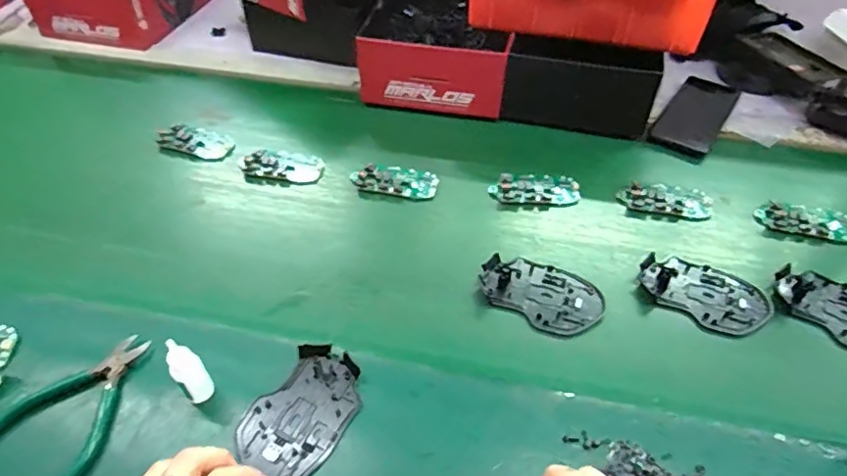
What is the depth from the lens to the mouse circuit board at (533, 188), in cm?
62.2
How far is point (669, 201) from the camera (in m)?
0.602
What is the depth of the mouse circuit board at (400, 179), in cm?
63.1
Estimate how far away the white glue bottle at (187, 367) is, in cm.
42.3
